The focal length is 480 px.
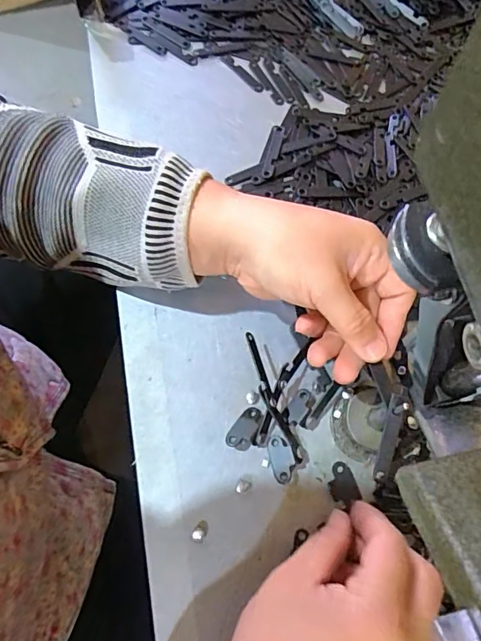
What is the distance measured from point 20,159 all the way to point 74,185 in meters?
0.04

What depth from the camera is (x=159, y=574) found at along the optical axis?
0.953 feet

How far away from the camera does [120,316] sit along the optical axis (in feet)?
1.11

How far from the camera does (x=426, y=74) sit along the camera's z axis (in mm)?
400

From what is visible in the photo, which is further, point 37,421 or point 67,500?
point 67,500

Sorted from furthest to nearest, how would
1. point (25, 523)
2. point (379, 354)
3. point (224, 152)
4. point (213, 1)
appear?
1. point (213, 1)
2. point (224, 152)
3. point (25, 523)
4. point (379, 354)

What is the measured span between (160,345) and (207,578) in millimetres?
145

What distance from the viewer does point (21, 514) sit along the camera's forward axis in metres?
0.30

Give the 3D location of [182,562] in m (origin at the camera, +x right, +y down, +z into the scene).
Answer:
(-0.032, 0.141, 0.291)

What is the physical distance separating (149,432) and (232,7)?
37.7 centimetres

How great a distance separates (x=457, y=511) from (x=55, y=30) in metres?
1.74

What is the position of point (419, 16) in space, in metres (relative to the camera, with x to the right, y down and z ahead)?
(0.168, -0.285, 0.421)

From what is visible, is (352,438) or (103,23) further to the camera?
(103,23)

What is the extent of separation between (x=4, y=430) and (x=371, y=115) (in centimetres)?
35.8

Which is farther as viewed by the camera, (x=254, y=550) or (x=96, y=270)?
(x=96, y=270)

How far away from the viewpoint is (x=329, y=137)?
376 millimetres

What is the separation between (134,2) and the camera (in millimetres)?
431

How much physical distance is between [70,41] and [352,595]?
169.5 cm

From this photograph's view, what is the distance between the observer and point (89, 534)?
0.41 m

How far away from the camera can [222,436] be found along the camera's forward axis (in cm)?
31.2

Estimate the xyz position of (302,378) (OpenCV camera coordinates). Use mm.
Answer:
(43, 38, 320)

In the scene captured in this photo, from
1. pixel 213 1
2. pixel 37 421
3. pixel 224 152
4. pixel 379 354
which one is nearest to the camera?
pixel 379 354

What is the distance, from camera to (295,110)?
1.287 ft
